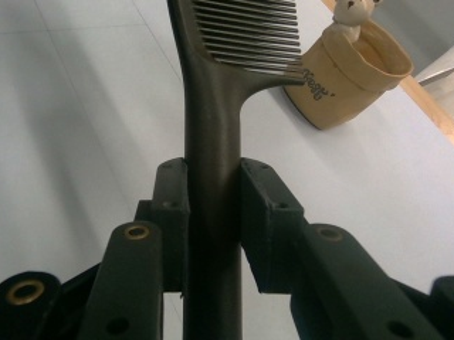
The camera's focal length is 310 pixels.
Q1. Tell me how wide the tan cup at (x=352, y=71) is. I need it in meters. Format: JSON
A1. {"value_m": 0.070}

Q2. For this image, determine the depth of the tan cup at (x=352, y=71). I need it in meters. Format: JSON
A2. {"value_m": 0.249}

